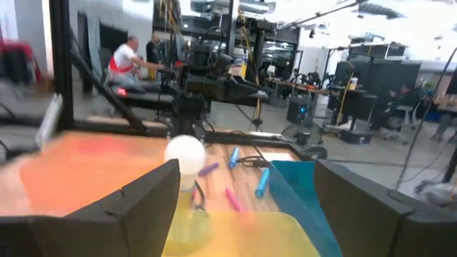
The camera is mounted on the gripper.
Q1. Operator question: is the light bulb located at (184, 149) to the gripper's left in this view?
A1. yes

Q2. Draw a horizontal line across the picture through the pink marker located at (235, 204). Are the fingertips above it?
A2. yes

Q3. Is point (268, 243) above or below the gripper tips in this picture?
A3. below

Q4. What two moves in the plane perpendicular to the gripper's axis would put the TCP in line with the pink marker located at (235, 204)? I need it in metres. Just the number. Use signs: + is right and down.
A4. 0.008, 0.231

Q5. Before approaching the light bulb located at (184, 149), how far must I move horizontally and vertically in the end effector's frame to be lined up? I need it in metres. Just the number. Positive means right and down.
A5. -0.067, 0.077

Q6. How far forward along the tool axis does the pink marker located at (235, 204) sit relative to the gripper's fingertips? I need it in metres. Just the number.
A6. 0.267

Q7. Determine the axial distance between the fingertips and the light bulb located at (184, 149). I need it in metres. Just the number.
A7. 0.186

